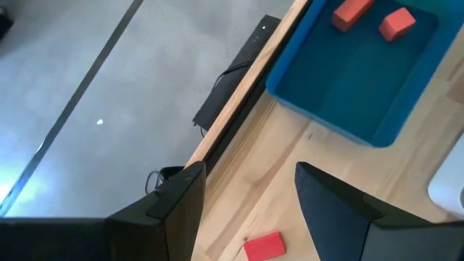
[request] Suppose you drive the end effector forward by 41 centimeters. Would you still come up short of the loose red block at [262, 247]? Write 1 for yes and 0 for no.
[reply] 0
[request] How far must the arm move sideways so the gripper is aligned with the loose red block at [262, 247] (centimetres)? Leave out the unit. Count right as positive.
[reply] 3.5
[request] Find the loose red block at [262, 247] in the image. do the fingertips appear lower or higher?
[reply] higher
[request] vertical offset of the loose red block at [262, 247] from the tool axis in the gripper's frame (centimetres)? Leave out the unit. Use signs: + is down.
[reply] 24.1
